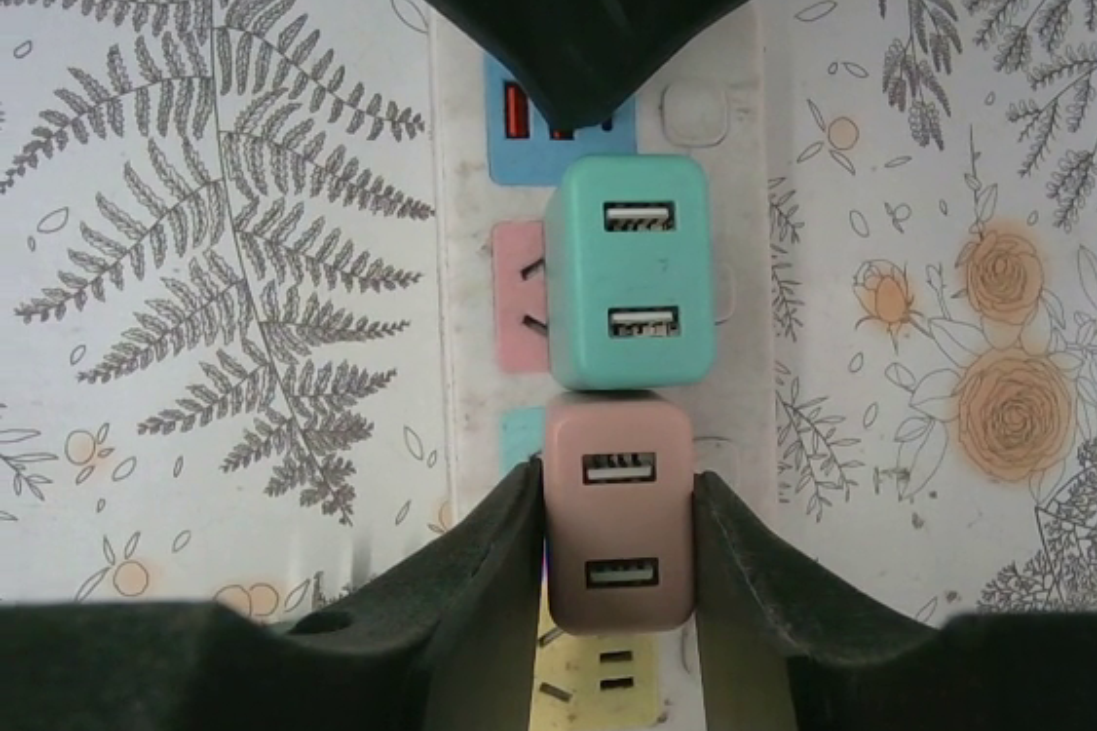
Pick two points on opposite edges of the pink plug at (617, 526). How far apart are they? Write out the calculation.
Actual span ~ 4.0 cm
Opposite edges: (617, 394), (617, 630)
Span in the image = 630 - 394 = 236 px
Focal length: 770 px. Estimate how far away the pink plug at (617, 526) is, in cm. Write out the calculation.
Depth = focal length * actual span / span in the image = 770 * 4.0 / 236 = 13.1 cm
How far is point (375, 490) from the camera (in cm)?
19.6
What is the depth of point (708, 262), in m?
0.13
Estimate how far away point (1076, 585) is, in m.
0.24
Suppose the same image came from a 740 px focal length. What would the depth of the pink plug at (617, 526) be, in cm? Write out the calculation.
Depth = focal length * actual span / span in the image = 740 * 4.0 / 236 = 12.5 cm
